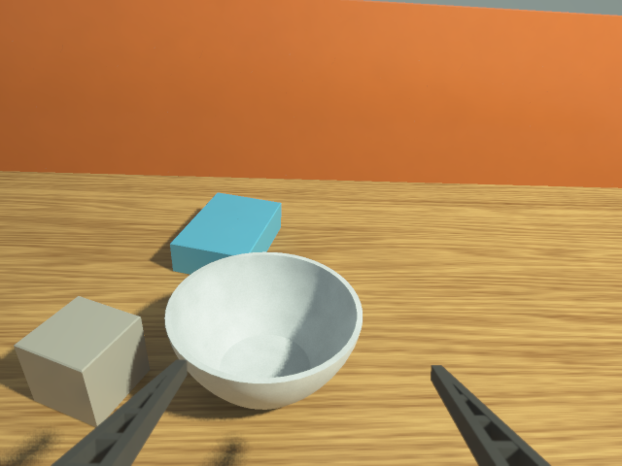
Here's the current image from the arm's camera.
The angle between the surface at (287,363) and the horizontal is 0°.
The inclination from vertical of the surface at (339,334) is 26°.
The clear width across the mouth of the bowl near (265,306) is 10.2 centimetres.
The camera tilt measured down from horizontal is 31°.
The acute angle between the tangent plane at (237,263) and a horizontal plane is 81°.
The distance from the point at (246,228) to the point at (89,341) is 16.1 centimetres.
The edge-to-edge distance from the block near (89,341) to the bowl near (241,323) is 1.6 centimetres.
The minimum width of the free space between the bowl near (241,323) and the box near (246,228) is 3.4 centimetres.
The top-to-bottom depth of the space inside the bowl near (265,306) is 4.8 centimetres.
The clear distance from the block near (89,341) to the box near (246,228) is 8.9 centimetres.
